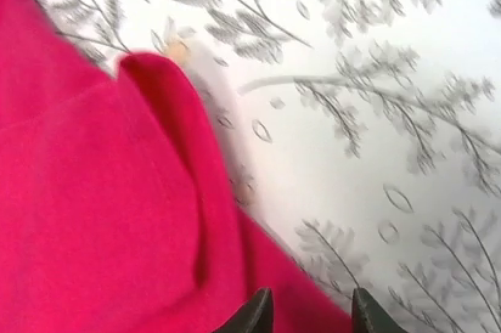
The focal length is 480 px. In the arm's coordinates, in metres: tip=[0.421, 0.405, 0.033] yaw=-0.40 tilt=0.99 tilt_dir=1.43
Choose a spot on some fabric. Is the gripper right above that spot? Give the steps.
Fabric: at (35, 220)
Where the gripper would land: (321, 297)
Error right in the image ≈ -0.121 m
Error up in the image ≈ 0.029 m
Image right, in the arm's axes = (cos(yaw), sin(yaw)) = (cos(-0.40), sin(-0.40)) = (0.921, -0.389)
Image up, in the arm's axes = (-sin(yaw), cos(yaw)) = (0.389, 0.921)
Move = error right × image right + error up × image up = -0.121 × (0.921, -0.389) + 0.029 × (0.389, 0.921) = (-0.100, 0.074) m
Target = tip + move = (0.421, 0.405) + (-0.100, 0.074) = (0.321, 0.479) m
Distance to move = √((-0.100)² + 0.074²) = 0.124 m
Lined up (within 0.02 m)? 0.124 ≥ 0.02, so no
